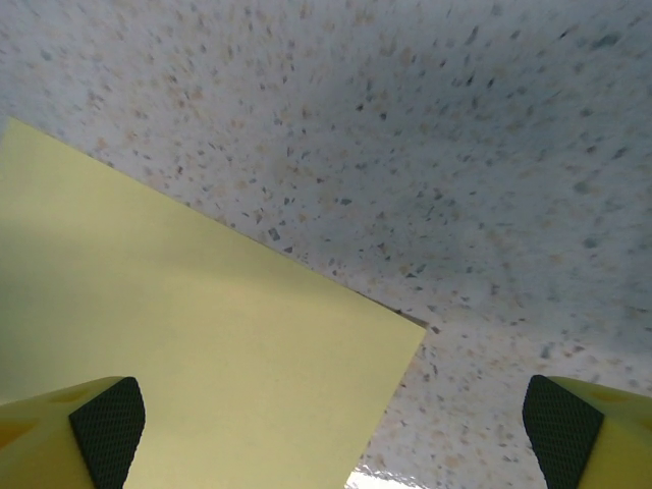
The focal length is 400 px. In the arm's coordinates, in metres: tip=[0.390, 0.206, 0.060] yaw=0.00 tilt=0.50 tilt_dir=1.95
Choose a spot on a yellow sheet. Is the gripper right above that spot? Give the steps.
Yellow sheet: at (268, 369)
Spot straight below the gripper: (359, 348)
Error right in the picture ≈ -0.034 m
Error up in the picture ≈ -0.009 m
Picture right, in the arm's axes = (cos(yaw), sin(yaw)) = (cos(0.00), sin(0.00)) = (1.000, 0.000)
Picture up, in the arm's axes = (-sin(yaw), cos(yaw)) = (0.000, 1.000)
Move = error right × picture right + error up × picture up = -0.034 × (1.000, 0.000) + (-0.009) × (0.000, 1.000) = (-0.034, -0.009) m
Goal = tip + move = (0.390, 0.206) + (-0.034, -0.009) = (0.356, 0.197) m
Length of the move = √((-0.034)² + (-0.009)²) = 0.035 m
Lined up (within 0.02 m)? 0.035 ≥ 0.02, so no
